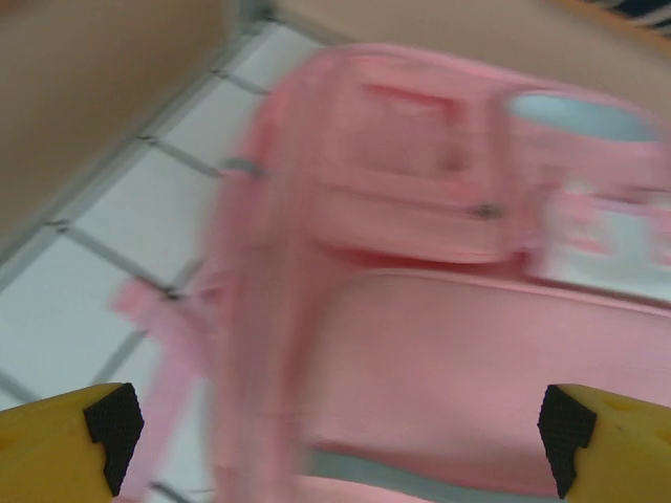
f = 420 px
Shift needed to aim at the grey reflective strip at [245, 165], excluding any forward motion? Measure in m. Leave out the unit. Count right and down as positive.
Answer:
-0.060, -0.004
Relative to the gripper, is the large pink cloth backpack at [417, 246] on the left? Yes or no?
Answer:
no
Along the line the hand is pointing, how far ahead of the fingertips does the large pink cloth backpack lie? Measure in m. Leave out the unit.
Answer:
0.143
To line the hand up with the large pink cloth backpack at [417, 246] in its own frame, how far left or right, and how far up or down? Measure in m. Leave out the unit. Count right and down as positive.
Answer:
0.045, 0.028
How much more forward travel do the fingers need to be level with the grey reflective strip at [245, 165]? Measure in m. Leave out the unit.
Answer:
0.200
